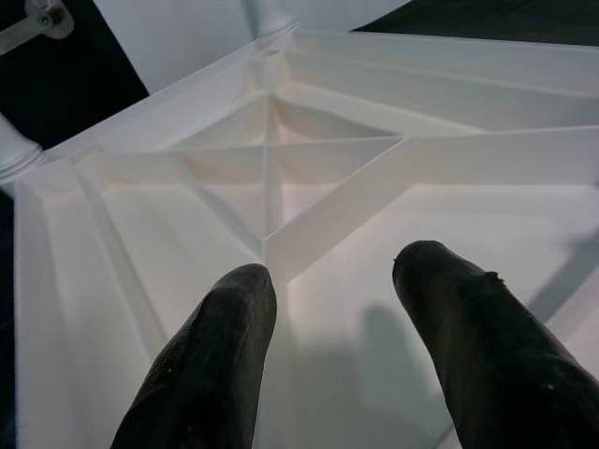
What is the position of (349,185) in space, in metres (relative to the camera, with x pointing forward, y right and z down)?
(0.183, 0.022, -0.019)

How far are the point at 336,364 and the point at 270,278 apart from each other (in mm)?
56

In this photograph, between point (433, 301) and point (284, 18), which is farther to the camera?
point (284, 18)

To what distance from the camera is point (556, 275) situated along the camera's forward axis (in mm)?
142

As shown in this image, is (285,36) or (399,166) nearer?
(399,166)

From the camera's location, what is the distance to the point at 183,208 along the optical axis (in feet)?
0.797

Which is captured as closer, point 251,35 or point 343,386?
point 343,386

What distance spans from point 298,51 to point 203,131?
13.6cm

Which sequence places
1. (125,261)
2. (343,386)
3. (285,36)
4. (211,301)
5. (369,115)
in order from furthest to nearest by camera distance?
(285,36)
(369,115)
(125,261)
(343,386)
(211,301)

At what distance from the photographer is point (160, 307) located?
174mm

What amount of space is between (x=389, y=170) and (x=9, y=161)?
11.96 inches

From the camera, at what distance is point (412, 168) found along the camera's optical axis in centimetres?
20.0

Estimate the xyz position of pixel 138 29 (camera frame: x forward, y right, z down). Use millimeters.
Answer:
(465, -205, -241)

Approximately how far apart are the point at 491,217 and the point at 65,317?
20.7 centimetres

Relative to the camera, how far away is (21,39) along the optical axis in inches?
19.57

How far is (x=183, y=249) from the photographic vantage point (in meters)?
0.207

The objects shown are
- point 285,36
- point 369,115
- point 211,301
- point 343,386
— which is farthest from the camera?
point 285,36

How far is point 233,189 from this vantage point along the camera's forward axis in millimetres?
251

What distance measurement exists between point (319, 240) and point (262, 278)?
0.093 metres

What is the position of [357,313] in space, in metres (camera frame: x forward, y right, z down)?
(0.153, 0.021, 0.036)

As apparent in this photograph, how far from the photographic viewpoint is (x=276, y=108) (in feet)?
1.026

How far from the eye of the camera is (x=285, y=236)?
173 millimetres

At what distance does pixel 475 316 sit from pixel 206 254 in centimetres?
15.4
